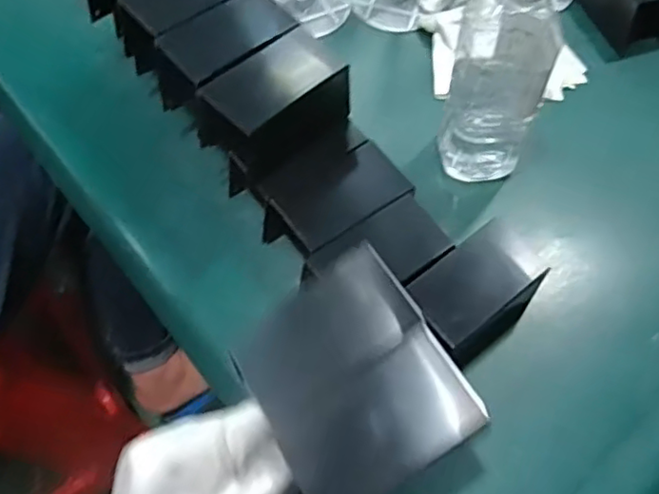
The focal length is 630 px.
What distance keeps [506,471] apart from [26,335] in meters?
0.79

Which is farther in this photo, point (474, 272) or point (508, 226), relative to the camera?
point (508, 226)

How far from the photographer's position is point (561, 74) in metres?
0.58

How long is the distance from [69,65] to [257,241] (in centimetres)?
26.8

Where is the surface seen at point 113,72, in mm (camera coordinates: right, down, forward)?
(-199, -163, 599)

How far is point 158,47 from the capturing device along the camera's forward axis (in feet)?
1.52

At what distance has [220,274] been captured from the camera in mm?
511

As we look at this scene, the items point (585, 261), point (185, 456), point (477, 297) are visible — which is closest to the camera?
point (185, 456)

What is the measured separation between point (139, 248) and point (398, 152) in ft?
0.75

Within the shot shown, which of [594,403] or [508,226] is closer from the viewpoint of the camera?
[594,403]

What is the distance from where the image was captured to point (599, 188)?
52.7cm

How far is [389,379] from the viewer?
429 mm

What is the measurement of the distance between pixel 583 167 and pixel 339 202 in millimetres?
233

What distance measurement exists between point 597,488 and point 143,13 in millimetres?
465

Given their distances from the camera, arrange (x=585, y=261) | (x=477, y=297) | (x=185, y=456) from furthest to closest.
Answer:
(x=585, y=261) → (x=477, y=297) → (x=185, y=456)

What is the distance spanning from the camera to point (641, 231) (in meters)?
0.50

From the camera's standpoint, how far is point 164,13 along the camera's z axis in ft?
1.56

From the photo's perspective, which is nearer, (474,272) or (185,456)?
(185,456)

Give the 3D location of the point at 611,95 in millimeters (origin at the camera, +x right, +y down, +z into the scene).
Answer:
(270, -145, 576)

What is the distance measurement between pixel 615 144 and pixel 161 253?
40.9 centimetres

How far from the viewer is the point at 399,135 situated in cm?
55.4

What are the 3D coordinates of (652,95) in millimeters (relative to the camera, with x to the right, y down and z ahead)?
(311, -146, 577)

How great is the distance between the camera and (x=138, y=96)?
23.02 inches
